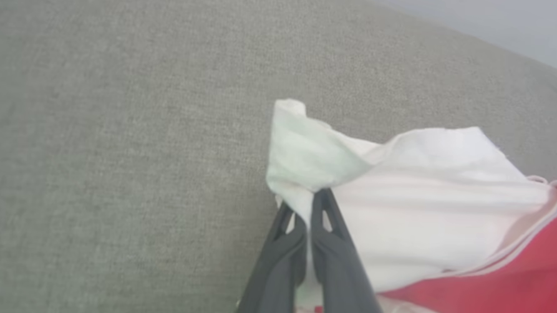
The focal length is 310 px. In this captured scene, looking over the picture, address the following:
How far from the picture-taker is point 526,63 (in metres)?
0.365

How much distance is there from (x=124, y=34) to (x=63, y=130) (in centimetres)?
8.4

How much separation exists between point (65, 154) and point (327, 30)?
0.743 feet

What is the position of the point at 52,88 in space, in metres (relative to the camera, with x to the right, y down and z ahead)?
(-0.131, -0.039, 0.197)

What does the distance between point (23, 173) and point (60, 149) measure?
2.0 centimetres

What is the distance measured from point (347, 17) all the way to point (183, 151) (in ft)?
0.731

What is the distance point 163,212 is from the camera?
17.3 centimetres

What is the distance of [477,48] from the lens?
348 millimetres

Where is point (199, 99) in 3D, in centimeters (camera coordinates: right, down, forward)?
(-5.2, -3.8, 21.4)

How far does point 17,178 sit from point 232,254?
114mm

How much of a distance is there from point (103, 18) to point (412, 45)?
10.90 inches

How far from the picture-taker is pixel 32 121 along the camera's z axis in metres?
0.184

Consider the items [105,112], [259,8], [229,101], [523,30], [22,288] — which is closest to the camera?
[22,288]

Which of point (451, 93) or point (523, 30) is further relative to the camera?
point (523, 30)

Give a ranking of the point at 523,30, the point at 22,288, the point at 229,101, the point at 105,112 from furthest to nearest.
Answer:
the point at 523,30 > the point at 229,101 > the point at 105,112 > the point at 22,288

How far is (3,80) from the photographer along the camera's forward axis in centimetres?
19.3

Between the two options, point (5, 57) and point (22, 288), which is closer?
point (22, 288)

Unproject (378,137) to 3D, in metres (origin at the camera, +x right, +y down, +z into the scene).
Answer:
(0.078, -0.015, 0.232)

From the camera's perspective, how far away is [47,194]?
16.7 cm

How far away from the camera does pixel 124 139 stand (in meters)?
0.189

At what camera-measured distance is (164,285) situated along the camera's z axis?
0.156 m

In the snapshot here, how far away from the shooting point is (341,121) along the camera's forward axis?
231 millimetres

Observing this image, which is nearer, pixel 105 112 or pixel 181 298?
pixel 181 298
